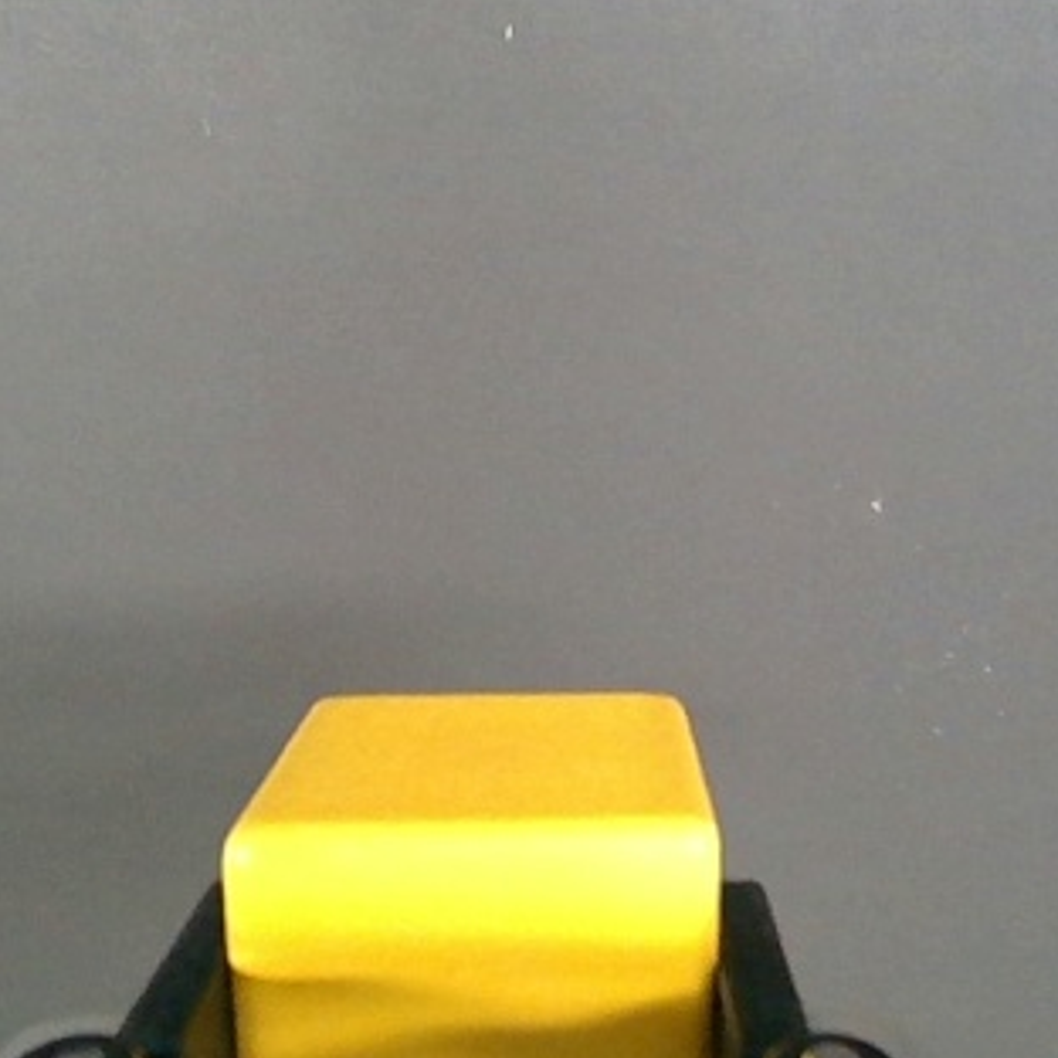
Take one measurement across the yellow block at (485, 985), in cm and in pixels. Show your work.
True span ≈ 4.8 cm
Edge pixels: (232, 985), (717, 985)
Span in pixels = 717 - 232 = 485 px
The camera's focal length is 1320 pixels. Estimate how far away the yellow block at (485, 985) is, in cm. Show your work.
Depth = focal length * true span / span in pixels = 1320 * 4.8 / 485 = 13.1 cm
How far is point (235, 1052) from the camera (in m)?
0.145
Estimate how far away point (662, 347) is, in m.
0.521
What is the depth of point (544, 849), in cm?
12.7
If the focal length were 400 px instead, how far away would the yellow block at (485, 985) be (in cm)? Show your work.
Depth = focal length * true span / span in pixels = 400 * 4.8 / 485 = 4.0 cm
